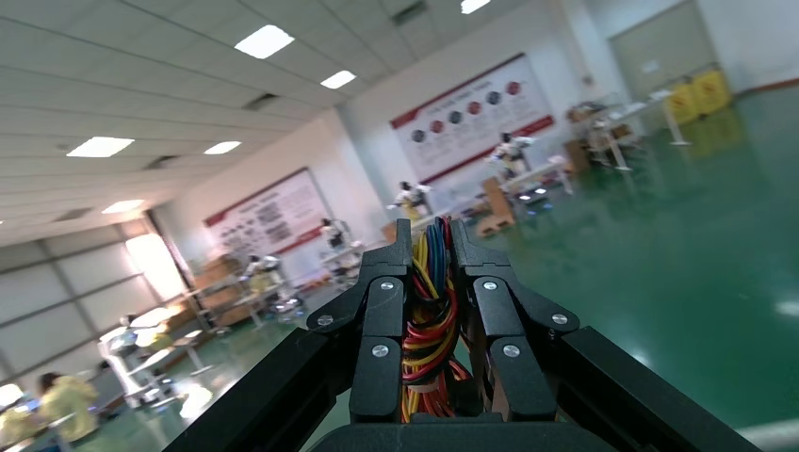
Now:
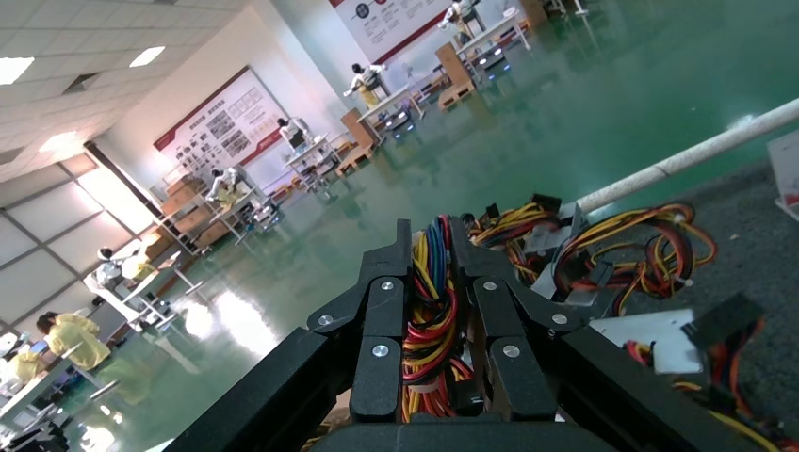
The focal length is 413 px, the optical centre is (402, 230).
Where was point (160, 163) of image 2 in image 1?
[205, 239]
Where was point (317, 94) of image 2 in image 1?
[363, 202]
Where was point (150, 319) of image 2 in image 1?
[148, 397]
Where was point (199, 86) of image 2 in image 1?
[259, 177]
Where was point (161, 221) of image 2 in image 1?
[189, 294]
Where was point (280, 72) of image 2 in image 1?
[334, 177]
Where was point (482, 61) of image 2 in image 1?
[524, 197]
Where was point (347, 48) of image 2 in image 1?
[399, 166]
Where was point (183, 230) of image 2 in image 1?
[208, 306]
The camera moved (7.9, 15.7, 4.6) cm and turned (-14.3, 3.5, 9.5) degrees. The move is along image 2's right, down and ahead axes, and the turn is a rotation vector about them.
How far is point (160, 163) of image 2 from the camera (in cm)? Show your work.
Match in image 1: (205, 239)
Lens distortion: small
Without the rotation = (205, 239) rotated by (14.3, -3.5, -9.5) degrees = (165, 170)
Shift in y = 170 - 163 = 7 px, too small to triangulate
Estimated depth ≈ 789.8 cm
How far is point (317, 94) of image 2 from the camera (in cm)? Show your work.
Match in image 1: (363, 202)
Lens distortion: small
Without the rotation = (363, 202) rotated by (14.3, -3.5, -9.5) degrees = (322, 104)
Shift in y = 104 - 94 = 10 px
Pixels from centre = 104 - 230 = -126 px
Depth = (focal length × move down - pixels from centre × move ahead) / shift = (413 × 15.7 - (-126) × 4.6) / 10 = (6484.1 - (-579.6)) / 10 = 7063.7 / 10 = 706.4 cm
